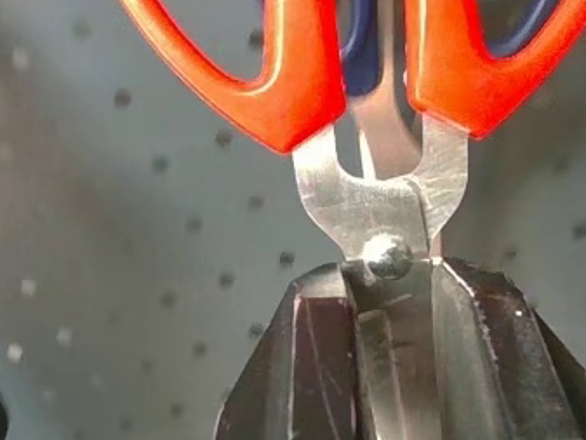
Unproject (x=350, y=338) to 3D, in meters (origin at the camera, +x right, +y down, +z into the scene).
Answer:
(0.007, 0.014, 0.078)

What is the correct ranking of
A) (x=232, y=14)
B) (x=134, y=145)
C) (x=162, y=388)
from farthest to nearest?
(x=162, y=388)
(x=134, y=145)
(x=232, y=14)

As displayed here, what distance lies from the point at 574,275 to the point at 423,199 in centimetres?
16.5

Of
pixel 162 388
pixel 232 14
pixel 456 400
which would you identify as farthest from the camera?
pixel 162 388

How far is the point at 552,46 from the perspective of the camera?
3.72 inches

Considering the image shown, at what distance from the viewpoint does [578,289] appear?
0.792ft

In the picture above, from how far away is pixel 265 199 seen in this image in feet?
0.825

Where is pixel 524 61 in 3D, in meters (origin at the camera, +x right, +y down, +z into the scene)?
(0.032, -0.022, 0.094)

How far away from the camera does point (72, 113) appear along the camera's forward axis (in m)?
0.246

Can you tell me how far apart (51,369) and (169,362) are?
0.174 feet

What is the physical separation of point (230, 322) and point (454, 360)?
0.198m

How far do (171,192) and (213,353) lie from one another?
7.4 centimetres

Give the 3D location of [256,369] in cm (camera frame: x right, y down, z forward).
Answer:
(-0.4, 1.7, 7.9)

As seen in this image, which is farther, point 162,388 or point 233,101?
point 162,388

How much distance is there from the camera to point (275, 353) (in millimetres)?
78

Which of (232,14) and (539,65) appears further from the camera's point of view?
(232,14)

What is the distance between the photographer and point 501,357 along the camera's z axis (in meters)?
0.072

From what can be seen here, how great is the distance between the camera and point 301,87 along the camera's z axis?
9.3 cm

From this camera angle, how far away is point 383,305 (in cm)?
10.0

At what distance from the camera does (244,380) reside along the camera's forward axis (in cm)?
7.9

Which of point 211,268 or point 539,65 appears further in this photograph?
point 211,268

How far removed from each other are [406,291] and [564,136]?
5.60 inches

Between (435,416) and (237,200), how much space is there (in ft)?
0.521
